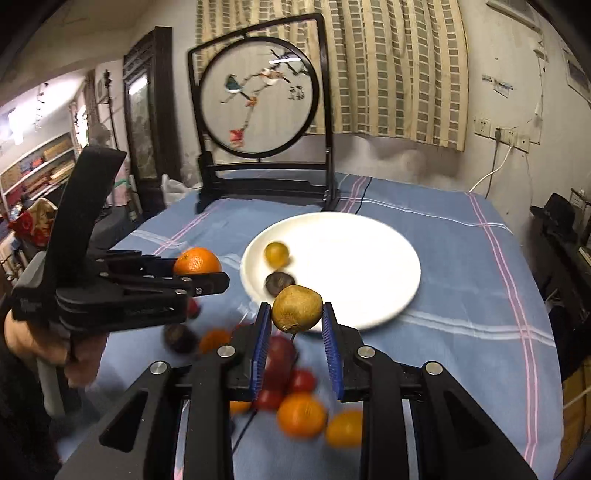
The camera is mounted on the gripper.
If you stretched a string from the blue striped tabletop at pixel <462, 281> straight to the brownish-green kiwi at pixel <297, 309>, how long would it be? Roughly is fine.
31 cm
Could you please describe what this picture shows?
A gripper holds a small brownish round fruit above a cloth-covered table with a plate and assorted fruit, while another hand-held gripper reaches in from the left.
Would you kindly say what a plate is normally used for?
It is normally used for serving or holding food.
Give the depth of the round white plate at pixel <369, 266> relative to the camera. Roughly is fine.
34 cm
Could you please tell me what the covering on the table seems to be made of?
It seems to be made of woven fabric.
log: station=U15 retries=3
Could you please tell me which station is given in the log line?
Station U15
